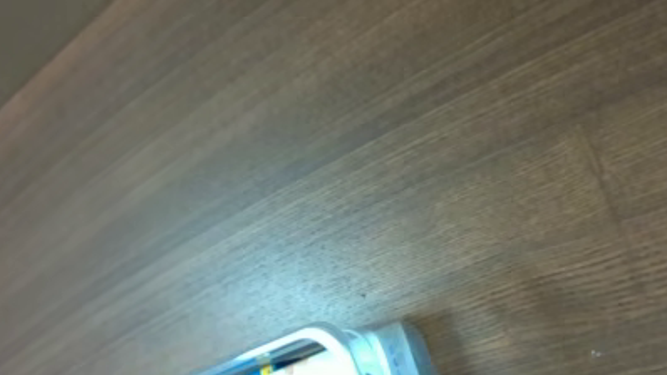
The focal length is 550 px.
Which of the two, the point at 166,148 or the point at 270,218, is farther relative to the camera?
the point at 166,148

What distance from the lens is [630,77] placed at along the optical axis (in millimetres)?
264

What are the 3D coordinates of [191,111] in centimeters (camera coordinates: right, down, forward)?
(-10.7, -5.8, 43.8)

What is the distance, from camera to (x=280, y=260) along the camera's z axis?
381mm

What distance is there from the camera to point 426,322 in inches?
12.49

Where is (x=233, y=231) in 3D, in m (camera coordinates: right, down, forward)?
(-0.071, 0.033, 0.406)

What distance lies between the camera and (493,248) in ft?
0.977

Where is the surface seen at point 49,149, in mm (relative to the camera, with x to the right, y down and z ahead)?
(-261, -34, 539)

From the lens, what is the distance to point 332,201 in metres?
0.360

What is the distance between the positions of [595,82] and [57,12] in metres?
0.448

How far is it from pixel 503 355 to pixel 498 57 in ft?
0.553

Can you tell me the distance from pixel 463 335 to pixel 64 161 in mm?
401

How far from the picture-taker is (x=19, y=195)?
0.562 m

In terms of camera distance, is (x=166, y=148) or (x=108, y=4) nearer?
(x=166, y=148)

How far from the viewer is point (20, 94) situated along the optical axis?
57.0 cm

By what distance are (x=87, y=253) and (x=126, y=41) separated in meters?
0.186

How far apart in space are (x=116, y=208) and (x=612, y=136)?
0.391 metres

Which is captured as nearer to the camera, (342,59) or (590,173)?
(590,173)

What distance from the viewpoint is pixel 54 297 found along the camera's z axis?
52.2 cm

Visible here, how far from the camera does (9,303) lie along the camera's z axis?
22.15 inches

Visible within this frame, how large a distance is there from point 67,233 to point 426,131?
0.357 m

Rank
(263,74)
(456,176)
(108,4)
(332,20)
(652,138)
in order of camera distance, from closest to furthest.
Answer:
(652,138), (456,176), (332,20), (263,74), (108,4)

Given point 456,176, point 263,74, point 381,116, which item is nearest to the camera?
point 456,176
